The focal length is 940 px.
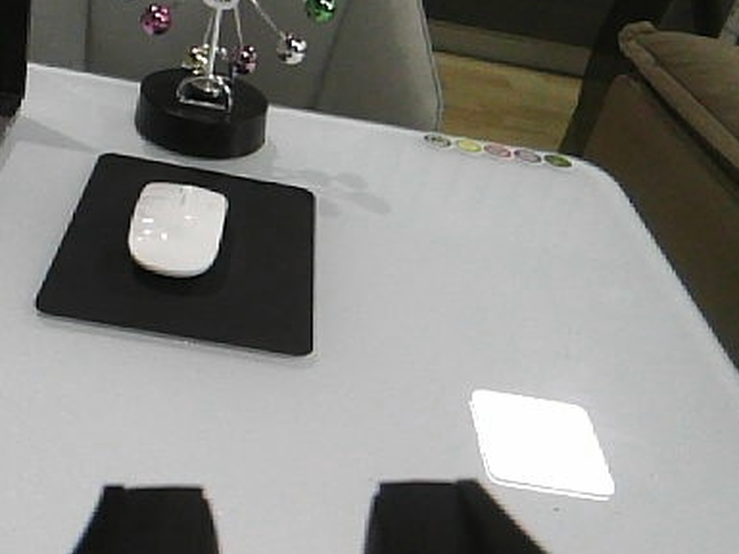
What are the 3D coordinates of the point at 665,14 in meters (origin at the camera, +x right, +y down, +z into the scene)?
(0.591, -0.530, 2.009)

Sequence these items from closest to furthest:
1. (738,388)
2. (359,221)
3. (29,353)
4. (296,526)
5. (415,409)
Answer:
(296,526), (29,353), (415,409), (738,388), (359,221)

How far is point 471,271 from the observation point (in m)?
0.68

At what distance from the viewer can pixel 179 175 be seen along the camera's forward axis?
695 millimetres

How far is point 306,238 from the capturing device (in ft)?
2.17

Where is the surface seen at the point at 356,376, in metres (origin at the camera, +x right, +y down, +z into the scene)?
(-0.008, 0.058, 0.550)

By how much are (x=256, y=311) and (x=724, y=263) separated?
91.5cm

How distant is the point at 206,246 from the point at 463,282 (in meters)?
0.19

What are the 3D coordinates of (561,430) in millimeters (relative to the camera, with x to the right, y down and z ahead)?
(109, 88, 555)

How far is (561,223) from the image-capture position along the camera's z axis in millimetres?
782

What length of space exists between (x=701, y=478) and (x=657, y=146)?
1.07m

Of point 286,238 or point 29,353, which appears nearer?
point 29,353

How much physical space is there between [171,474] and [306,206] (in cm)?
29.6

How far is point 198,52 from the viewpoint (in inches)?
28.72

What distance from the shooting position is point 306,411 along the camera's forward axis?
513mm

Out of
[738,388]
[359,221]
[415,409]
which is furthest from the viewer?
[359,221]

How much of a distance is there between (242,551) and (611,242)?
45.4 centimetres

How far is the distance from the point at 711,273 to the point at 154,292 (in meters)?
0.97

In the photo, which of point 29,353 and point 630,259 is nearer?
point 29,353

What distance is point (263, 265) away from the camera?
620 mm

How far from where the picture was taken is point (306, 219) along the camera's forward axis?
0.69m

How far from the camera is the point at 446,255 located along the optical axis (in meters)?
0.69

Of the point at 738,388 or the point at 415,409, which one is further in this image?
the point at 738,388
